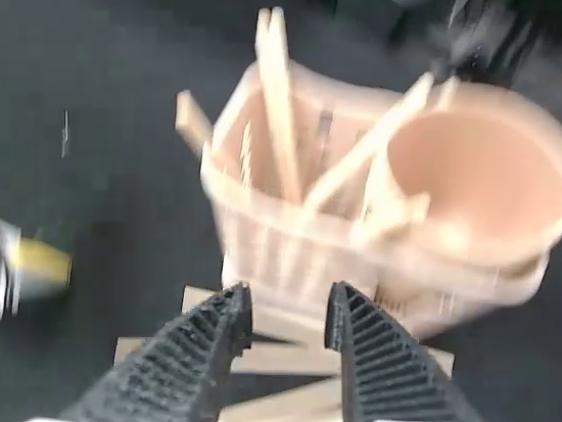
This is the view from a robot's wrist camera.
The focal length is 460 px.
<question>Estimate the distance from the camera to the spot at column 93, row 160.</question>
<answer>38.0 centimeters.</answer>
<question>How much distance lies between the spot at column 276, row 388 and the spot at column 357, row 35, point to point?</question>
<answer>I'd say 33.1 centimeters.</answer>
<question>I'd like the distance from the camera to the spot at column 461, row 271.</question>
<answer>The camera is 18.8 centimeters from the spot at column 461, row 271.</answer>
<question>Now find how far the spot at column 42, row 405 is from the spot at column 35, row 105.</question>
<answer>That's roughly 24.5 centimeters.</answer>
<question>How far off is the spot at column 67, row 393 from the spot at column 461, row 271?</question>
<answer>~26.1 centimeters</answer>
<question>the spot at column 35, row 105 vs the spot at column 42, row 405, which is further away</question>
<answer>the spot at column 35, row 105</answer>
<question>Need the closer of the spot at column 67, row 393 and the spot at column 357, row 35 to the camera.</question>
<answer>Should be the spot at column 67, row 393.</answer>
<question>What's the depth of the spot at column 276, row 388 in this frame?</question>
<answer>Roughly 31.1 centimeters.</answer>
